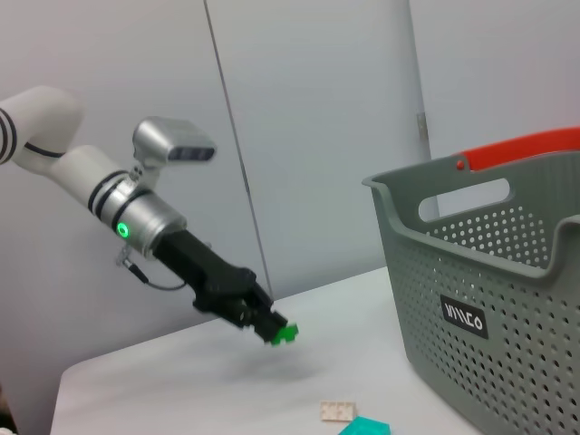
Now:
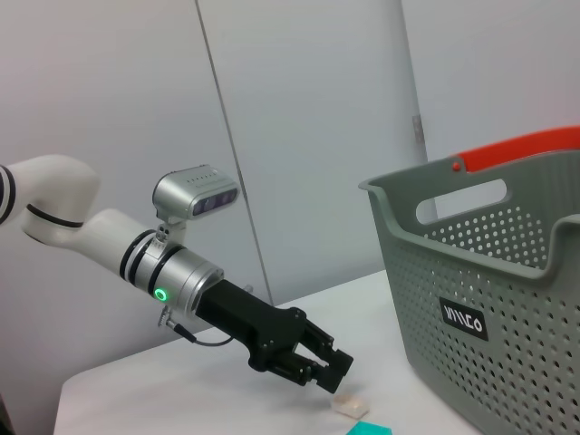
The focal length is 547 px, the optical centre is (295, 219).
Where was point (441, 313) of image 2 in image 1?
[442, 310]
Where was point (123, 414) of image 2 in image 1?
[122, 404]
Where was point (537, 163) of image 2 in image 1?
[541, 163]
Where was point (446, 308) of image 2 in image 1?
[446, 306]
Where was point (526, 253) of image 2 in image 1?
[527, 253]
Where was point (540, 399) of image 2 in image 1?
[539, 398]
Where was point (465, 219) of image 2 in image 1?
[467, 218]
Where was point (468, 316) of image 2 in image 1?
[468, 314]
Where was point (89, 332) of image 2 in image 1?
[89, 322]
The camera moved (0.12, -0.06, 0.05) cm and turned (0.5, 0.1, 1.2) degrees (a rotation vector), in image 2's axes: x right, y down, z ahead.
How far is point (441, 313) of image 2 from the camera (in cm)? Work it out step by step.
In image 1: (442, 310)
Lens distortion: small
Corrected for the turn = (442, 310) rotated by (-0.5, -0.1, -1.2) degrees = (443, 312)
Disparity in x = 443 - 441 = 2 px, too small to triangulate
Depth ~ 44.2 cm
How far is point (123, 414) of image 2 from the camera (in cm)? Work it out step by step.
In image 1: (122, 404)
Lens distortion: small
Corrected for the turn = (122, 404) rotated by (-0.5, -0.1, -1.2) degrees = (124, 413)
Disparity in x = 124 - 123 = 1 px, too small to triangulate
Depth ~ 62.3 cm
